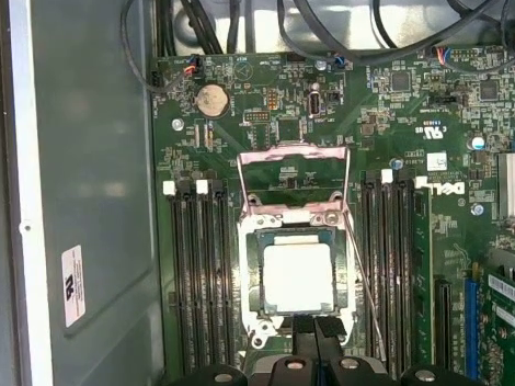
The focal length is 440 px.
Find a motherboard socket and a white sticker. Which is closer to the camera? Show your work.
Motherboard socket: pixel (253, 277), depth ≈ 28.9 cm
White sticker: pixel (73, 285), depth ≈ 18.0 cm
Compare the depths: 18.0 < 28.9
Answer: white sticker
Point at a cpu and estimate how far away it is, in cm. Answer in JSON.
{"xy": [299, 277], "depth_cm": 28.3}
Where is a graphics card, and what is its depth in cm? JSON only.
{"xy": [514, 310], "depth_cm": 23.5}
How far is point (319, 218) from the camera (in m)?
0.29
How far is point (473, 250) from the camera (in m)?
0.29
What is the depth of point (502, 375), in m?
0.25
